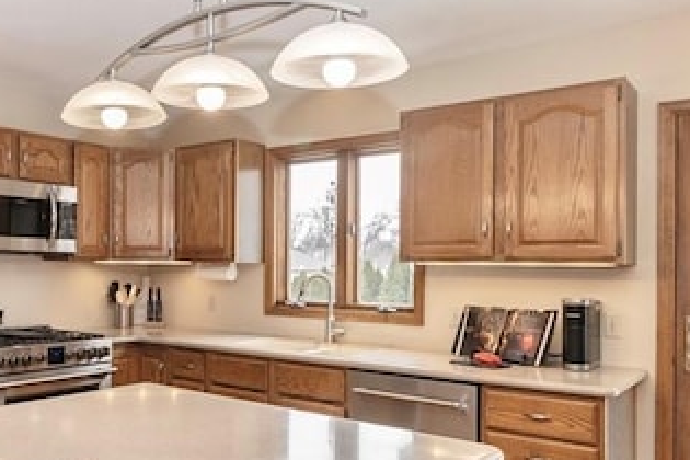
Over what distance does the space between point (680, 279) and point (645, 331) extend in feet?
0.90

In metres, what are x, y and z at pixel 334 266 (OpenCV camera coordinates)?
(-0.09, 0.23, 4.31)

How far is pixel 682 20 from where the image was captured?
3334mm

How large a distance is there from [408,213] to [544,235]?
679mm

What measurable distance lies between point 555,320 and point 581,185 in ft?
2.22

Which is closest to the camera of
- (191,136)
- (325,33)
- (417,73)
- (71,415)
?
(325,33)

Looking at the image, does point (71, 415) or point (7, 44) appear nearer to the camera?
point (71, 415)

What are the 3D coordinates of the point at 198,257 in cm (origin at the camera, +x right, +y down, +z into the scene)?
(-97, 18, 440)

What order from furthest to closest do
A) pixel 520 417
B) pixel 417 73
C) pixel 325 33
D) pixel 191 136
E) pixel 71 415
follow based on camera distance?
pixel 191 136
pixel 417 73
pixel 520 417
pixel 71 415
pixel 325 33

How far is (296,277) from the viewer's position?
4501 millimetres

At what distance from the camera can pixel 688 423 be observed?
3.25 m

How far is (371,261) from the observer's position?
4.20 m

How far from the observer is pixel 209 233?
4357mm

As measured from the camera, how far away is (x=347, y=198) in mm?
4289

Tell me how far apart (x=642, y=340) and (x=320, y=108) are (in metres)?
2.19

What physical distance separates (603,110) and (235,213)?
2122 mm

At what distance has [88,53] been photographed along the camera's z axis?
11.9ft

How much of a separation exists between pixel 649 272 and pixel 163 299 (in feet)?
10.5

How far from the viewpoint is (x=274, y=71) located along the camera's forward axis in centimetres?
181

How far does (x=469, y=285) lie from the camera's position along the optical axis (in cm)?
376

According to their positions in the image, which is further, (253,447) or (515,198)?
(515,198)

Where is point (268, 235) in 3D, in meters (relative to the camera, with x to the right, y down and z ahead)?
(-0.52, 0.04, 4.52)

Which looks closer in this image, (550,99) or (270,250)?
(550,99)
